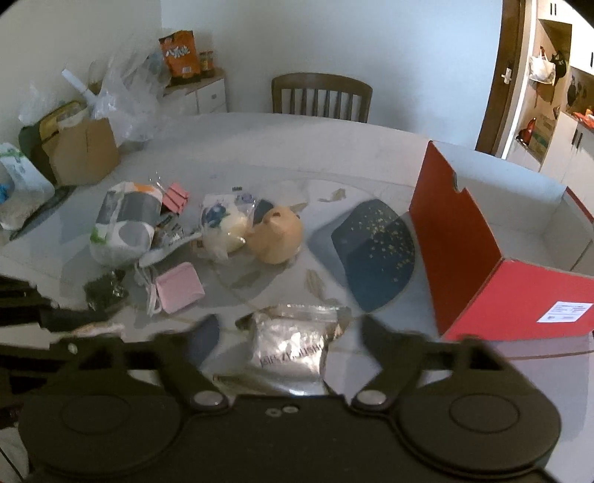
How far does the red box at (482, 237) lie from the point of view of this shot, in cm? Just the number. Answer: 17.2
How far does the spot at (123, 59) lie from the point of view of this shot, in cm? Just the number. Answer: 43.1
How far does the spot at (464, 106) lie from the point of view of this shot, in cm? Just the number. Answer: 99.3
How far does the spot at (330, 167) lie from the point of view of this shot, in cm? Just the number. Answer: 44.5
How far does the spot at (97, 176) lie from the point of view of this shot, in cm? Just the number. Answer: 42.2
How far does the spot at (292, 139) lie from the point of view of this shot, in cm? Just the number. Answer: 52.6
